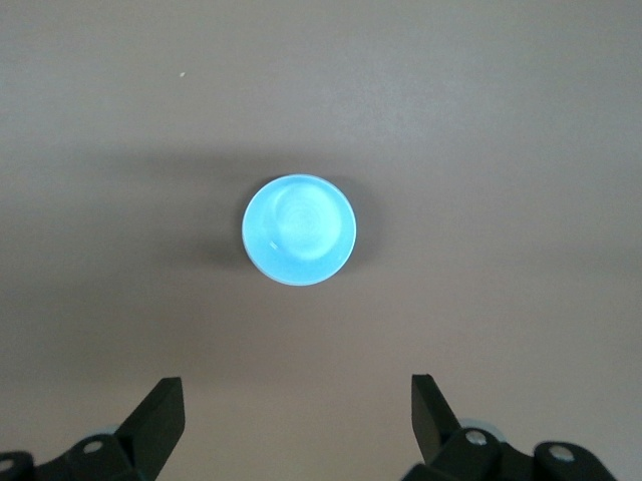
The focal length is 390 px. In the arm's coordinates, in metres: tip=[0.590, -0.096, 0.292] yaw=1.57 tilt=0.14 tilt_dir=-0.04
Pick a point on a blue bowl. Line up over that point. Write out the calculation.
Blue bowl: at (299, 224)
Going straight down, the gripper lands at: (312, 226)
Gap right in the image: about -0.016 m
Gap up in the image: about 0.002 m
Image right, in the arm's axes = (cos(yaw), sin(yaw)) = (cos(1.57), sin(1.57)) = (0.001, 1.000)
Image up, in the arm's axes = (-sin(yaw), cos(yaw)) = (-1.000, 0.001)
Move = gap right * image right + gap up * image up = -0.016 * (0.001, 1.000) + 0.002 * (-1.000, 0.001) = (-0.002, -0.016) m
Target = tip + move = (0.590, -0.096) + (-0.002, -0.016) = (0.588, -0.112) m
Distance to move = sqrt((-0.002)^2 + (-0.016)^2) = 0.016 m
Lined up to begin with (within 0.02 m)? 0.016 < 0.02, so yes
